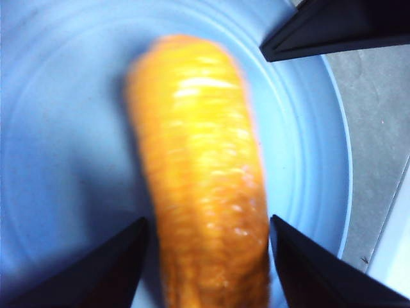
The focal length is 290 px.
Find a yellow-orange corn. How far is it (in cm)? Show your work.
Location: (198, 174)
Endpoints: (148, 185), (261, 163)
Span in pixels = √((261 - 148)² + (185 - 163)²) = 115 px
Physical span ≈ 4.7 cm
Distance from the camera = focal length × physical span / span in pixels = 290 × 4.7 / 115 = 11.9 cm
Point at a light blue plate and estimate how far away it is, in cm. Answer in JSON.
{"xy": [64, 128], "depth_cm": 13.4}
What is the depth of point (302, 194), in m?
0.191
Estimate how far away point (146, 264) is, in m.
0.137
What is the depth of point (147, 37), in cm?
15.5
